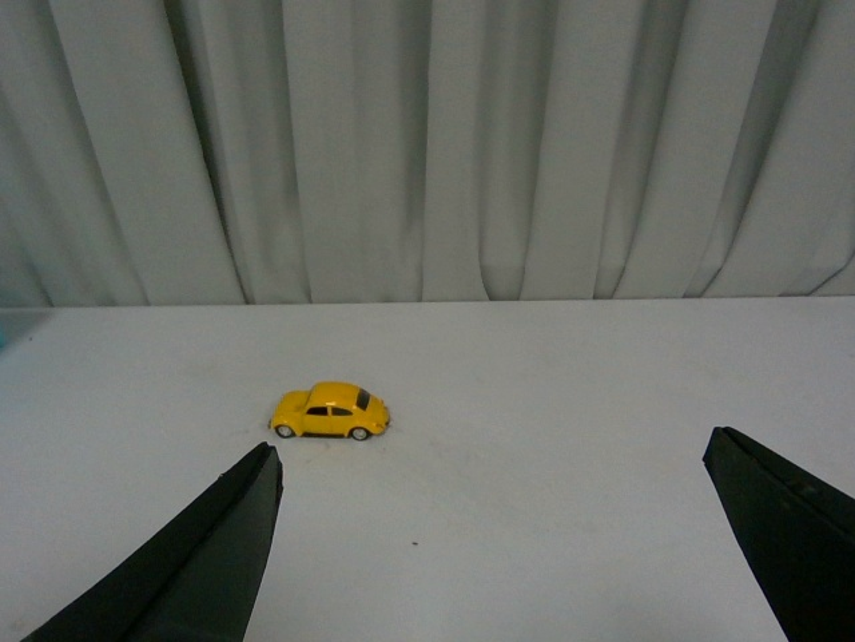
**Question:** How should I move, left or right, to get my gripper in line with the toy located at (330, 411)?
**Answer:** Left.

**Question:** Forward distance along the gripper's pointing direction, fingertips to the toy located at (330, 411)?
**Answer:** About 27.3 centimeters.

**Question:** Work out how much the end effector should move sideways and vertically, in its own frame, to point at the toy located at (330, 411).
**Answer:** 9.0 centimeters left, then 21.3 centimeters down.

